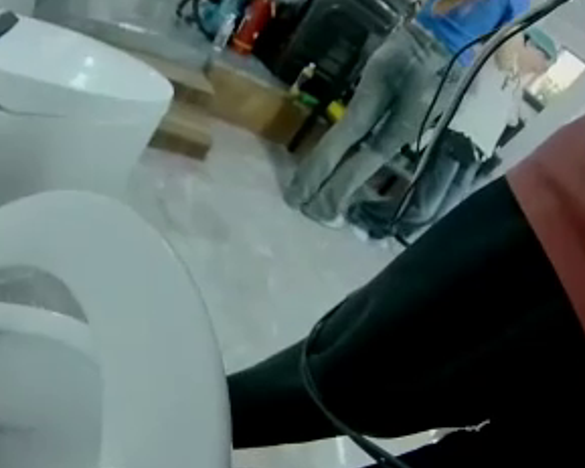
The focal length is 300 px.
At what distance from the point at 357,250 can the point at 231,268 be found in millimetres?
808

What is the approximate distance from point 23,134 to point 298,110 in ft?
4.89

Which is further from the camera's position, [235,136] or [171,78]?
[235,136]

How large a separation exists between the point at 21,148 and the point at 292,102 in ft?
4.78

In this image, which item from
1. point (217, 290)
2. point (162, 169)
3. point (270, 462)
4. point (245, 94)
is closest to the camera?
point (270, 462)

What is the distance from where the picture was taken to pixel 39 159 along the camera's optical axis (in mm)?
537

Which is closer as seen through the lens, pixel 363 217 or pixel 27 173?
pixel 27 173

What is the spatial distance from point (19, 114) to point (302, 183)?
120.0cm

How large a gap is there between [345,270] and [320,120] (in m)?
0.86

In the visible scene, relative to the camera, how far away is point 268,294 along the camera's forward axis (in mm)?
1065

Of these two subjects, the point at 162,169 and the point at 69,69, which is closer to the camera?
the point at 69,69

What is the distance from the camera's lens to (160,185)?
1.11 m

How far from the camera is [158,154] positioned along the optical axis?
1.22 meters

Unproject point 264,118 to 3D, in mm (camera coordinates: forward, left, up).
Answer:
(1764, 130, 640)

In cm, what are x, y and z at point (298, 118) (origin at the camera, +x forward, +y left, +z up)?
(182.0, -5.4, 64.4)

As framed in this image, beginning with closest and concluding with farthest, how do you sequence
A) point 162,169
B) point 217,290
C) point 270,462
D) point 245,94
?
point 270,462 < point 217,290 < point 162,169 < point 245,94

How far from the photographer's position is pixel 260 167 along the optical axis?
159.9cm

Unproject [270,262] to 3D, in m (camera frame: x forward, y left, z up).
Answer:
(1.179, 0.080, -0.104)

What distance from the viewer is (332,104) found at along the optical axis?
1.78m

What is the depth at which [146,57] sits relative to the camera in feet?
4.47

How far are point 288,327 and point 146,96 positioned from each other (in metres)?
0.80

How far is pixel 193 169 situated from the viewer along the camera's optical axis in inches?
50.44

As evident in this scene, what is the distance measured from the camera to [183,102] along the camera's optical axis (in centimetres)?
141.4
